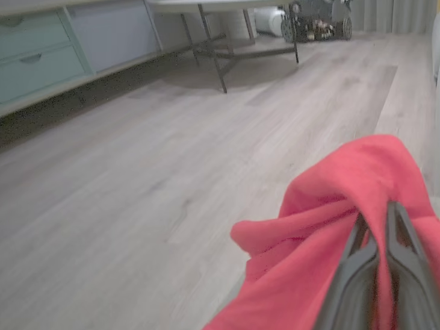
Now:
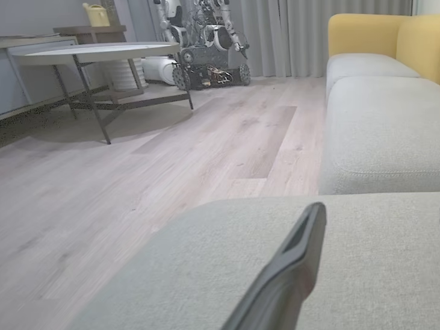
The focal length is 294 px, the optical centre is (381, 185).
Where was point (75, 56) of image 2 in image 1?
[200, 6]
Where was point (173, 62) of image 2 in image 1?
[281, 14]
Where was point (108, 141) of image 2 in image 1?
[224, 90]
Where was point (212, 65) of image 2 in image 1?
[317, 17]
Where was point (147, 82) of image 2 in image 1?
[258, 32]
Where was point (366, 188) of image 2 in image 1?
out of view
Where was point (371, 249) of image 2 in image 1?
out of view
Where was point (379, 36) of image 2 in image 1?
out of view
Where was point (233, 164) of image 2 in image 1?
[335, 125]
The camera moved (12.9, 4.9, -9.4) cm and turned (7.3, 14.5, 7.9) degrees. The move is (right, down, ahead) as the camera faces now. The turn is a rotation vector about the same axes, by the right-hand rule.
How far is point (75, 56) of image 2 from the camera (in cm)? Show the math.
In image 1: (200, 6)
Lens distortion: too large to triangulate
Depth ≈ 133.6 cm
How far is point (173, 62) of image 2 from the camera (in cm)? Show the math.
In image 1: (281, 14)
Lens distortion: too large to triangulate
Depth ≈ 268.7 cm
